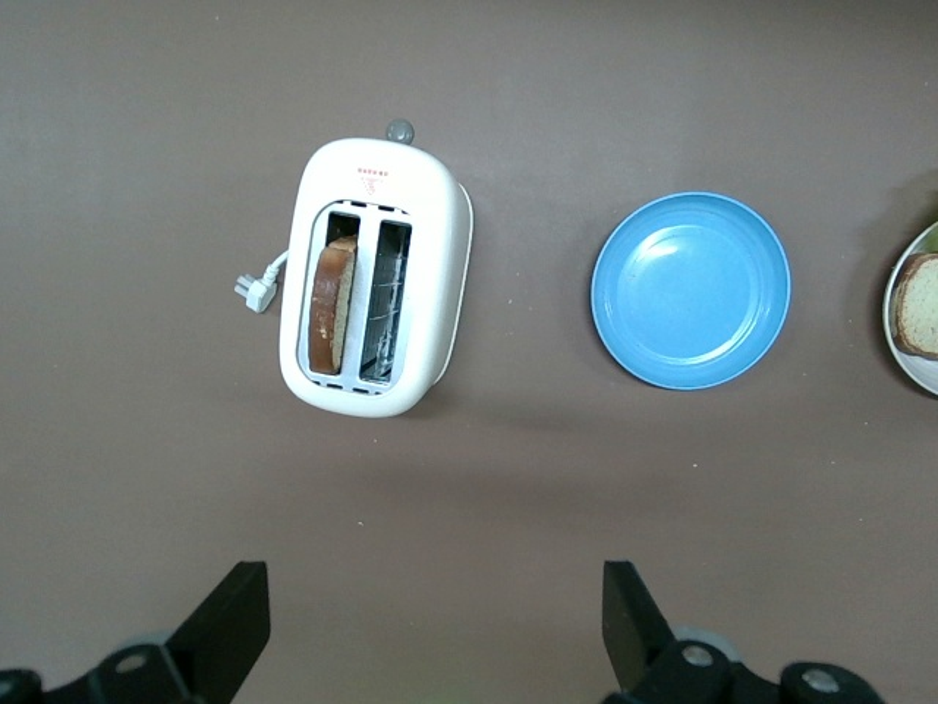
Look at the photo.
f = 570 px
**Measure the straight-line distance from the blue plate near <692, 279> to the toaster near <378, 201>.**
33.4 cm

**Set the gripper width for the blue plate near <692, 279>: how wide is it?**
19.6 cm

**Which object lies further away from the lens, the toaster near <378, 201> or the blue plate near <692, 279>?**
the blue plate

